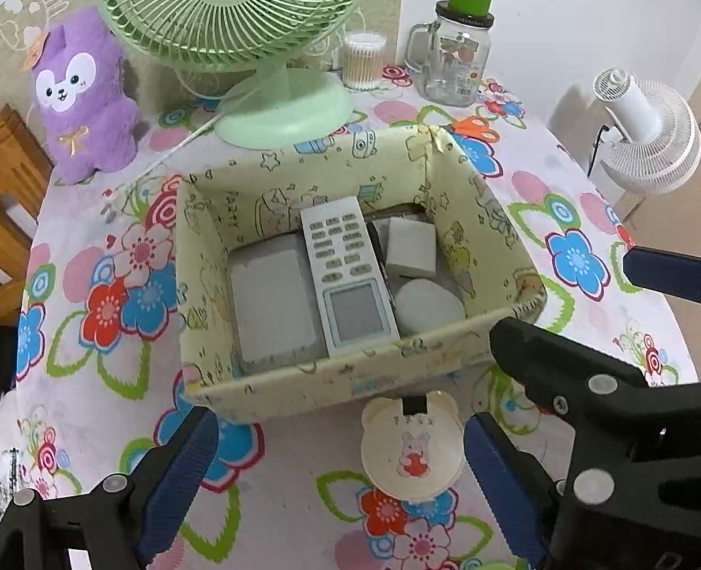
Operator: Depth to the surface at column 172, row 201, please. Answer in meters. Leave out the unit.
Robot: 0.329
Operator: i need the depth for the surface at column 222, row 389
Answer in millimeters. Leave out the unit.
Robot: 147
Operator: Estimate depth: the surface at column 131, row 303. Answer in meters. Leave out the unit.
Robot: 0.272
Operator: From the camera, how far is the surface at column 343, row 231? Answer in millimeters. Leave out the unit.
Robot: 245
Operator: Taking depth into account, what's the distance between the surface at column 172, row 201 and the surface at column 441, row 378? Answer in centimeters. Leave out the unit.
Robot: 30.8
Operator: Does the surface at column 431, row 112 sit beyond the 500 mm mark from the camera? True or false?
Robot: False
